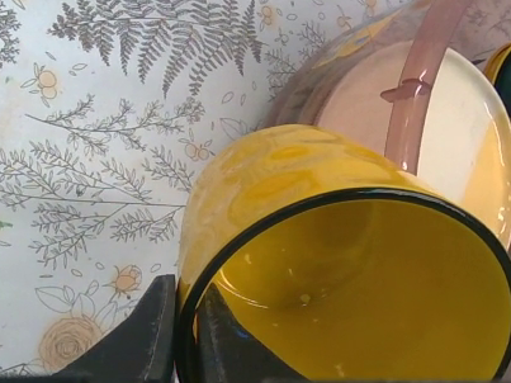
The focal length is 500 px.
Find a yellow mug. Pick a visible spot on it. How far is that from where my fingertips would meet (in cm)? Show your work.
Where the fingertips would meet: pixel (187, 293), depth ≈ 14.9 cm
Yellow mug: pixel (358, 273), depth ≈ 18.6 cm
Ahead = object depth - fingertip depth = 18.6 - 14.9 = 3.7 cm
Right of the fingertips ≈ 6.4 cm
Down from the fingertips ≈ -0.3 cm
Total distance = √(ahead² + right² + down²) = √(3.7² + 6.4² + (-0.3)²) = 7.4 cm
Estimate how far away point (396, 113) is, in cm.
22.3
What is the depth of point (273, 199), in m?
0.117
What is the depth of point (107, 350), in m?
0.090
